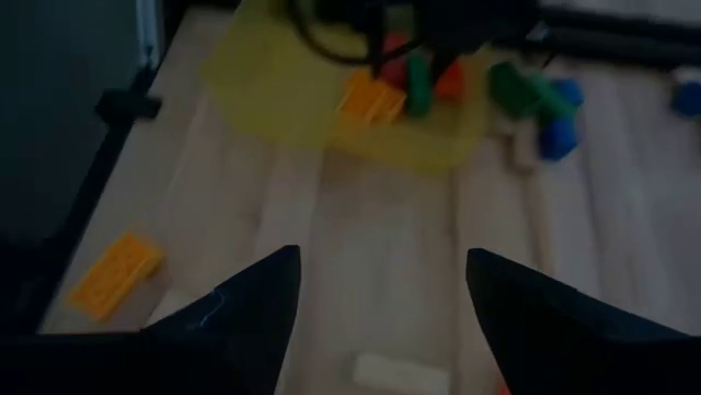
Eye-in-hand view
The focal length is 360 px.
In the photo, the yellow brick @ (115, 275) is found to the left of the gripper.
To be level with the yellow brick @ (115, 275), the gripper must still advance 14.0 centimetres.
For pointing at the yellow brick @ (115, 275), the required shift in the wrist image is down.
